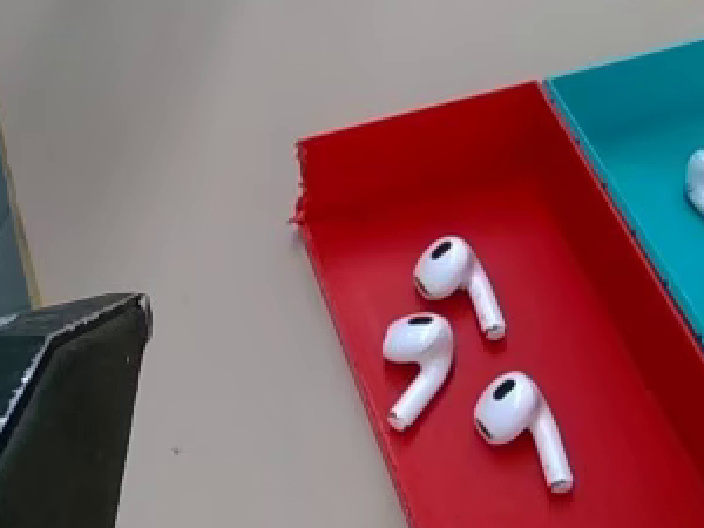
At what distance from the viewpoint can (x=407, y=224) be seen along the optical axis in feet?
0.864

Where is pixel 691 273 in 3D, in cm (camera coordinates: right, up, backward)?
(9.3, -0.3, -25.3)

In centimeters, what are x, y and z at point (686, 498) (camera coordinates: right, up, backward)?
(7.8, -5.5, -21.4)

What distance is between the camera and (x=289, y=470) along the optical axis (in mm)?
223

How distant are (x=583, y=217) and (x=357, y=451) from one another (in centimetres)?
8.7

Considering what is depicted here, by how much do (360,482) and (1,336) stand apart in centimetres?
15.4

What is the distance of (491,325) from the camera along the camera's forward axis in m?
0.238

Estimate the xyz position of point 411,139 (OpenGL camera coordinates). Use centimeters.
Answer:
(1.7, 3.4, -25.4)

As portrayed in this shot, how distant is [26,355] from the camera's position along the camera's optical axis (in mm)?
74

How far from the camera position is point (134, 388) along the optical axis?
9.9 centimetres

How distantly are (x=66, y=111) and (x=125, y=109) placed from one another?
0.061 feet

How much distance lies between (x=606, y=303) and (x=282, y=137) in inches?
4.35

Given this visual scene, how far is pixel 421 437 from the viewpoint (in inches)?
8.90

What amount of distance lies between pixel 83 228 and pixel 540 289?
0.428 ft

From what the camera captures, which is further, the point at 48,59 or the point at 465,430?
the point at 48,59

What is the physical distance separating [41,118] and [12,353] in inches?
9.34

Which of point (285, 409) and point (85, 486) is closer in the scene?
point (85, 486)

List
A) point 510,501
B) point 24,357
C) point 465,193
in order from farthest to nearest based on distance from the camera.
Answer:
point 465,193 > point 510,501 > point 24,357

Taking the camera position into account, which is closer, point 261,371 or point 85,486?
point 85,486

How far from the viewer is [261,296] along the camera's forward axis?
253 mm

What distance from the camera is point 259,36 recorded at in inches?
12.44

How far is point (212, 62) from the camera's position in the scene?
1.012 feet

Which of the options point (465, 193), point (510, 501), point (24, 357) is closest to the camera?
point (24, 357)
